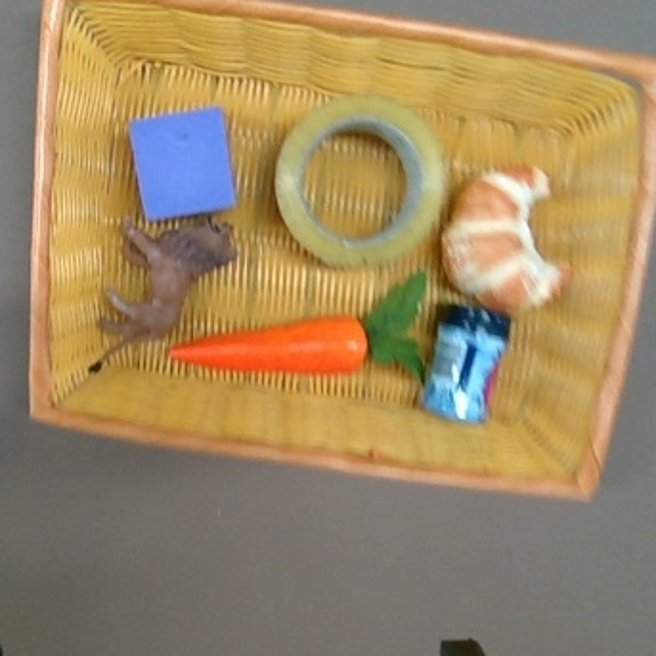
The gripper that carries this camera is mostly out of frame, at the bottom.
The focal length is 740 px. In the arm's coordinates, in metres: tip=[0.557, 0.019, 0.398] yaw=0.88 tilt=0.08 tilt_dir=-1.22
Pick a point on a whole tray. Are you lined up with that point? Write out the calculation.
Whole tray: at (634, 266)
Where the gripper would land: (273, 371)
Offset right in the image: about 0.240 m
Offset up in the image: about 0.074 m
Image right, in the arm's axes = (cos(yaw), sin(yaw)) = (cos(0.88), sin(0.88)) = (0.637, 0.771)
Image up, in the arm's axes = (-sin(yaw), cos(yaw)) = (-0.771, 0.637)
Move = offset right * image right + offset up * image up = 0.240 * (0.637, 0.771) + 0.074 * (-0.771, 0.637) = (0.096, 0.232) m
Target = tip + move = (0.557, 0.019) + (0.096, 0.232) = (0.653, 0.251) m
Distance to move = sqrt(0.096^2 + 0.232^2) = 0.251 m
Lined up (within 0.02 m)? 0.251 >= 0.02, so no
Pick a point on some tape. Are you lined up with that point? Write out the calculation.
Tape: at (360, 180)
Where the gripper would land: (273, 371)
Offset right in the image: about 0.063 m
Offset up in the image: about 0.135 m
Image right, in the arm's axes = (cos(yaw), sin(yaw)) = (cos(0.88), sin(0.88)) = (0.637, 0.771)
Image up, in the arm's axes = (-sin(yaw), cos(yaw)) = (-0.771, 0.637)
Move = offset right * image right + offset up * image up = 0.063 * (0.637, 0.771) + 0.135 * (-0.771, 0.637) = (-0.064, 0.135) m
Target = tip + move = (0.557, 0.019) + (-0.064, 0.135) = (0.493, 0.154) m
Distance to move = sqrt((-0.064)^2 + 0.135^2) = 0.149 m
Lined up (within 0.02 m)? 0.149 >= 0.02, so no
